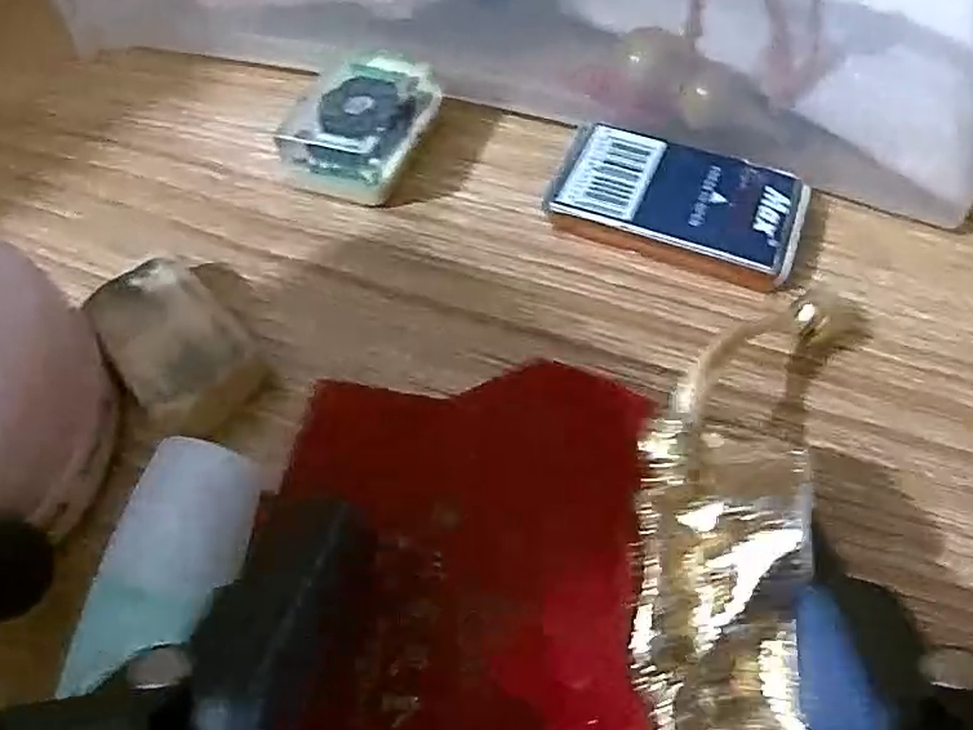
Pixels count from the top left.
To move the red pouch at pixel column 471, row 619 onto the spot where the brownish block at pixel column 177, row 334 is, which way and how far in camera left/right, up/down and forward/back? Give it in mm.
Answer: 58 left, then 40 up, then 30 forward
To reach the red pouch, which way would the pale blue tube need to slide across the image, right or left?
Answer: right
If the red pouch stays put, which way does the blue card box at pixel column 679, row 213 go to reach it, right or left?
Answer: left
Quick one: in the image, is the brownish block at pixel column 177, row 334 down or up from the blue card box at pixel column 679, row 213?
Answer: down
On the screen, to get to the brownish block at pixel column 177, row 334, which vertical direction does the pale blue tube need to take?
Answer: up
